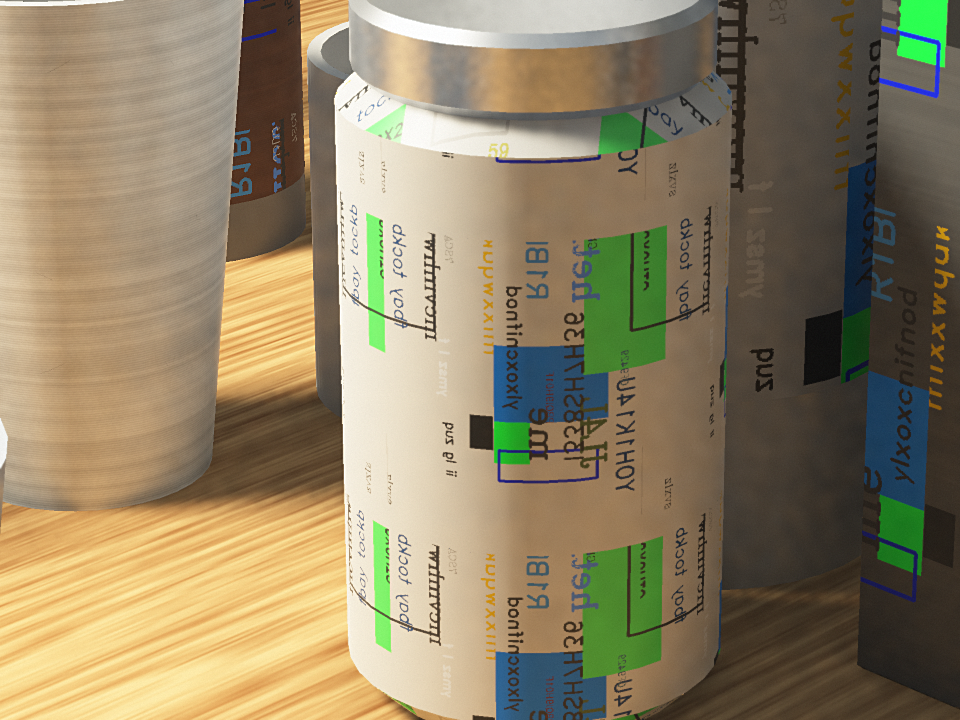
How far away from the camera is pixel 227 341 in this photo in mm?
785

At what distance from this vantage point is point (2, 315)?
67.7cm

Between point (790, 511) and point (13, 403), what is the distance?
0.161 meters

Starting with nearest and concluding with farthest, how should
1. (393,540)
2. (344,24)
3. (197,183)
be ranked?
(393,540) → (197,183) → (344,24)

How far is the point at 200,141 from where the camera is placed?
2.210ft

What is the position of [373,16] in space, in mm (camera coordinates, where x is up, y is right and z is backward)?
(58, -18, -565)

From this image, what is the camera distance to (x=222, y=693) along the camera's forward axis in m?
0.619

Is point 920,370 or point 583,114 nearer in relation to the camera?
point 583,114

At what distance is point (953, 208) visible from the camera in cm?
57.9

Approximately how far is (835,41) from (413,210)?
10.3 centimetres

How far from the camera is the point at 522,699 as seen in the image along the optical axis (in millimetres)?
591

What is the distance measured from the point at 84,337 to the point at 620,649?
14.7 centimetres

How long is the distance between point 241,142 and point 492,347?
271 mm

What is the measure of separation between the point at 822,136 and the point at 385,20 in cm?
10.6

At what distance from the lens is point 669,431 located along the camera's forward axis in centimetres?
58.2

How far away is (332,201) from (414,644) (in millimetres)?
155

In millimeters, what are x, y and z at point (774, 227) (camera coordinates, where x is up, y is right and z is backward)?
(25, 56, -632)

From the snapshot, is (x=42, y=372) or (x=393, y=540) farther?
(x=42, y=372)

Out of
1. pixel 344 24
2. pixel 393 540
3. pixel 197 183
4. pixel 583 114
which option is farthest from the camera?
pixel 344 24

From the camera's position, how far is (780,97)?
2.041 feet

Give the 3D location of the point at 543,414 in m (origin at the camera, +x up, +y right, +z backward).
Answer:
(-0.009, 0.011, -0.571)

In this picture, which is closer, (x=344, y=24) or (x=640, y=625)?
(x=640, y=625)

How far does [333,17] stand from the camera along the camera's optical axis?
41.00 inches
